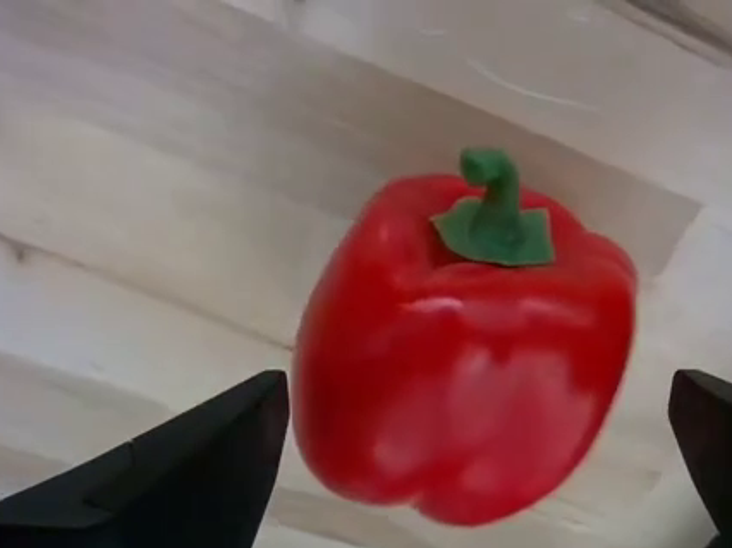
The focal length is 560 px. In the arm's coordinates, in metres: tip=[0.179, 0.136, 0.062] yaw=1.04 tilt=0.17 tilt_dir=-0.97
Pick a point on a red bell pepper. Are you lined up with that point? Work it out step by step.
Red bell pepper: pixel (469, 346)
Where the gripper would land: (496, 400)
Gap right in the image ≈ -0.005 m
Gap up in the image ≈ 0.013 m
Image right, in the arm's axes = (cos(yaw), sin(yaw)) = (cos(1.04), sin(1.04)) = (0.506, 0.862)
Image up, in the arm's axes = (-sin(yaw), cos(yaw)) = (-0.862, 0.506)
Move = gap right * image right + gap up * image up = -0.005 * (0.506, 0.862) + 0.013 * (-0.862, 0.506) = (-0.014, 0.002) m
Goal = tip + move = (0.179, 0.136) + (-0.014, 0.002) = (0.165, 0.138) m
Distance to move = sqrt((-0.014)^2 + 0.002^2) = 0.014 m
Lined up (within 0.02 m)? 0.014 < 0.02, so yes
